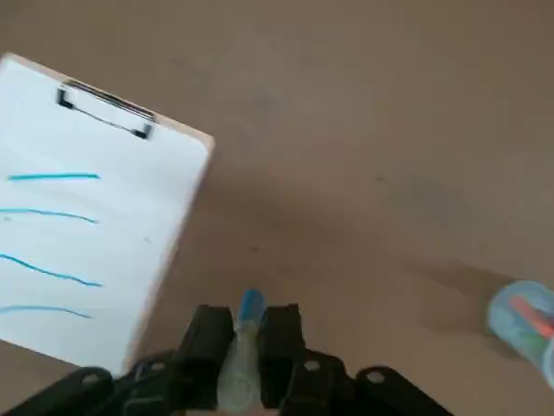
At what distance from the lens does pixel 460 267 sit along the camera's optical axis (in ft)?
1.419

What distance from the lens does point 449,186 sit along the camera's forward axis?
1.346 ft

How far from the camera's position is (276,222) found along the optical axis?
40.5 cm

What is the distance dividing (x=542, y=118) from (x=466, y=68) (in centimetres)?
10.4

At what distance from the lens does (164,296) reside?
0.415 metres

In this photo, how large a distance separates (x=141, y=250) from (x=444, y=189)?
34.5 centimetres

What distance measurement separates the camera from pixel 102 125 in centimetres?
36.6

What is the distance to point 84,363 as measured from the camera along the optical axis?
16.79 inches

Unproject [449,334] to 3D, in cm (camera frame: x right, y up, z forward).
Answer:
(21.3, -15.7, 45.1)

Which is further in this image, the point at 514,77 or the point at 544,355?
the point at 514,77

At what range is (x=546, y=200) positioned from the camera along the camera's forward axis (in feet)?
1.383

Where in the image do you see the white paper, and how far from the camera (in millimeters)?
[80, 223], 388 millimeters

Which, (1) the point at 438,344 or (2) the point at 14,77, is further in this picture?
(1) the point at 438,344

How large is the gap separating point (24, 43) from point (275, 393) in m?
0.407

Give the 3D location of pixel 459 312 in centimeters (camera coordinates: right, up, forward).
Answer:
(22.3, -12.7, 44.5)

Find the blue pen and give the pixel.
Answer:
(247, 330)

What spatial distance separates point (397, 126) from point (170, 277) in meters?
0.301

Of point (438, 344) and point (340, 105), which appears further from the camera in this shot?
point (438, 344)

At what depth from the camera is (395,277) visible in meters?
0.430
